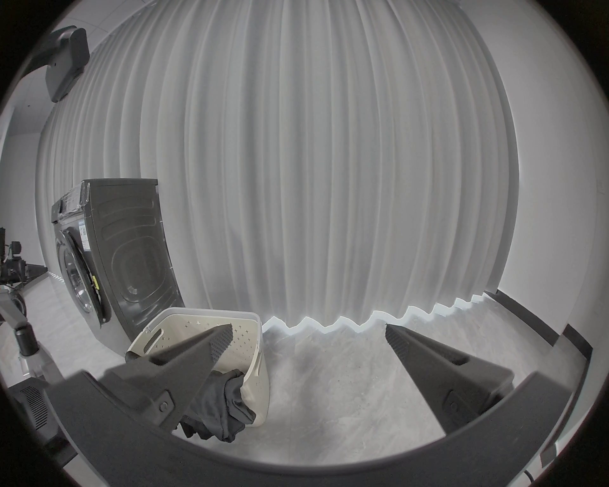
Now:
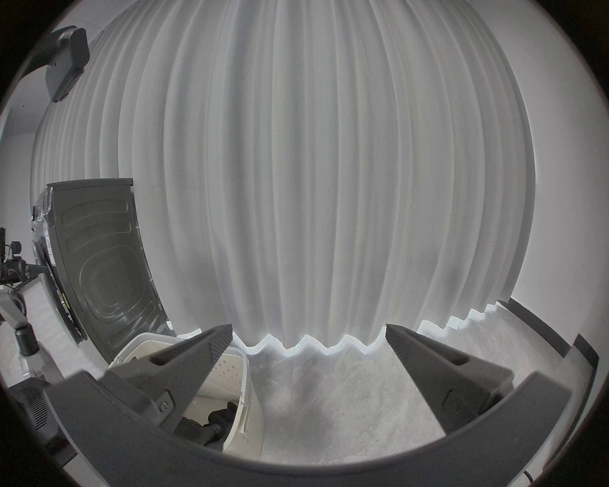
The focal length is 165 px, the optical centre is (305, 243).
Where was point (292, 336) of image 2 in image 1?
[294, 316]
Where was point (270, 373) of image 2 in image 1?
[275, 347]
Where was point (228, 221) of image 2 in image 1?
[244, 217]
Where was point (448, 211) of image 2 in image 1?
[426, 209]
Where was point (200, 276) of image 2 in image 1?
[216, 263]
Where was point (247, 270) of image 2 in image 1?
[258, 257]
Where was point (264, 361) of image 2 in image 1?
[270, 338]
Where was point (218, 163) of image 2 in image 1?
[236, 169]
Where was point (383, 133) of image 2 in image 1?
[369, 146]
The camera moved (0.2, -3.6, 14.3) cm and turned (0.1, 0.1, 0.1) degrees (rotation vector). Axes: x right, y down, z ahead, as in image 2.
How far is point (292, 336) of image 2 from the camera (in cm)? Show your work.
Same point in image 1: (294, 316)
Lens distortion: too large to triangulate
Estimated depth ≈ 68.5 cm
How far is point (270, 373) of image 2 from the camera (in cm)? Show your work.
Same point in image 1: (275, 347)
Lens distortion: too large to triangulate
Estimated depth ≈ 59.4 cm
